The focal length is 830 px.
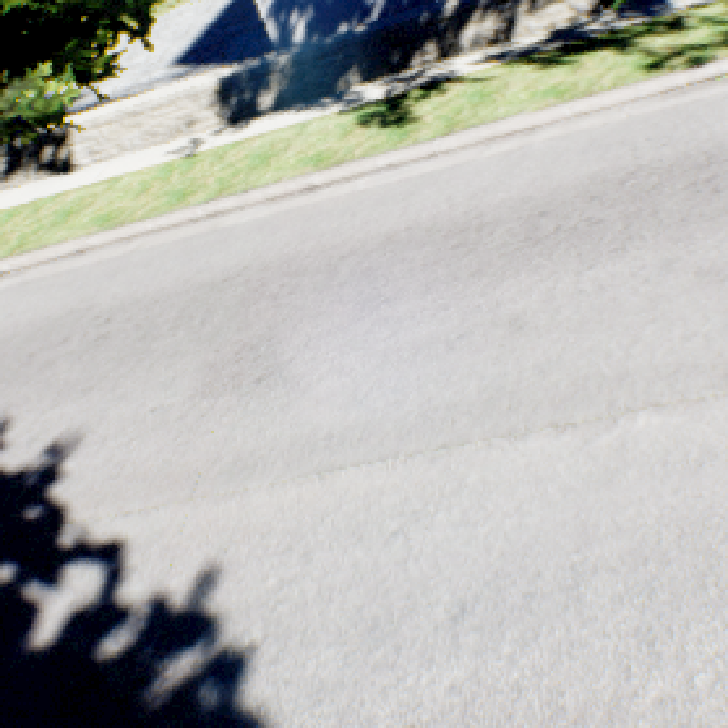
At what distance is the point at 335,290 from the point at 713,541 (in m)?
3.59

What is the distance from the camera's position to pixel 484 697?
3.72 m

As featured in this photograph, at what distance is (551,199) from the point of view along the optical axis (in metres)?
6.87

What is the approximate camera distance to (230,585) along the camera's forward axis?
4610mm

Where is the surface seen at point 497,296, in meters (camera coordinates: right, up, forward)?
(0.93, 0.52, 5.96)

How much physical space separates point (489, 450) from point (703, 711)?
1682 mm

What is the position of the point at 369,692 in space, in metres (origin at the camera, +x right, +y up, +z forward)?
(0.01, -1.33, 3.89)

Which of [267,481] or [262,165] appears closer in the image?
[267,481]

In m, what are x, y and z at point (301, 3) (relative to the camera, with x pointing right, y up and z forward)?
(-1.10, 6.30, 13.60)

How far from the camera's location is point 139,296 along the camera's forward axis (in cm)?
786

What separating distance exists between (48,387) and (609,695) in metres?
5.01

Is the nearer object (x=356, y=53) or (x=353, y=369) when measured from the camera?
(x=353, y=369)

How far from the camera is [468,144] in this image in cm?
832

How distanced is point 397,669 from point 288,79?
8785 mm

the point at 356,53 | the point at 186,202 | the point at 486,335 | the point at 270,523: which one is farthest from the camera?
the point at 356,53

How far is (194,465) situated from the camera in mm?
5500

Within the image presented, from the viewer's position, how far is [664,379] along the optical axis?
15.7ft

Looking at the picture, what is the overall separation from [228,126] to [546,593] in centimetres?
891

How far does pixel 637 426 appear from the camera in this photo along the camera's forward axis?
15.1 feet

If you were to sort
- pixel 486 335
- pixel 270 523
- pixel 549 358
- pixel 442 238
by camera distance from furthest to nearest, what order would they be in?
pixel 442 238
pixel 486 335
pixel 549 358
pixel 270 523

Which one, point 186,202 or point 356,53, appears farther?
point 356,53

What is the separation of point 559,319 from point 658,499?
1622mm

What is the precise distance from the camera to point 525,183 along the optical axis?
285 inches
